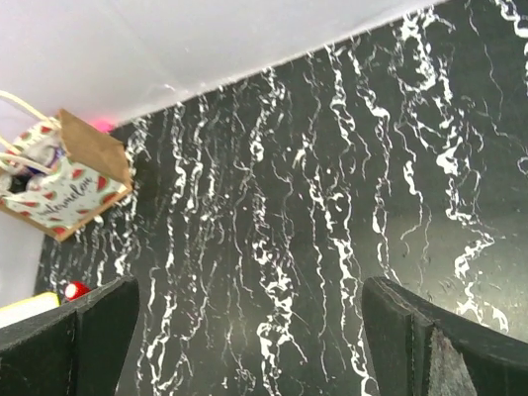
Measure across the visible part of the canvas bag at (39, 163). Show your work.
Real span ≈ 23.6 cm
Edges: (13, 215), (67, 111)
Apparent span = √((67 - 13)² + (215 - 111)²) = 117 px
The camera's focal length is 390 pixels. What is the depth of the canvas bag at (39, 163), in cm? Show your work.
Distance from the camera = focal length × real span / apparent span = 390 × 23.6 / 117 = 78.7 cm
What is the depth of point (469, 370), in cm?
7.4
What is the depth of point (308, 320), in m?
0.557
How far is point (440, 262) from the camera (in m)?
0.502
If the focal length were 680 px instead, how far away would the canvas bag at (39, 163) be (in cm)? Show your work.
Distance from the camera = focal length × real span / apparent span = 680 × 23.6 / 117 = 137.2 cm
